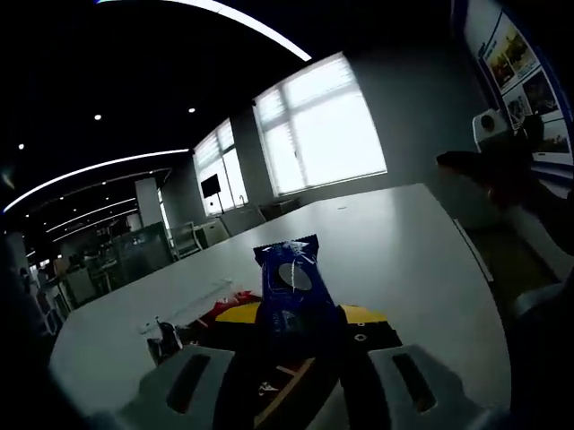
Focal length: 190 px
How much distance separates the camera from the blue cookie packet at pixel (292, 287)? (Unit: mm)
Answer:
In this image, the depth of the blue cookie packet at pixel (292, 287) is roughly 106 mm.
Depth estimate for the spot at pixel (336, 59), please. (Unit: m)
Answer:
The camera sees the spot at pixel (336, 59) at a depth of 1.840 m.
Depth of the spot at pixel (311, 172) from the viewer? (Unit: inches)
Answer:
The spot at pixel (311, 172) has a depth from the camera of 100.9 in.
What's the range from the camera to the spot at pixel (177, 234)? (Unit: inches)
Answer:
In this image, the depth of the spot at pixel (177, 234) is roughly 105.7 in.
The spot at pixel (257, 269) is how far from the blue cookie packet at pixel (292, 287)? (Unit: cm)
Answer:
The vector from the blue cookie packet at pixel (292, 287) to the spot at pixel (257, 269) has a length of 44.8 cm.
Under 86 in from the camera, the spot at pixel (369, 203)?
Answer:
Yes.
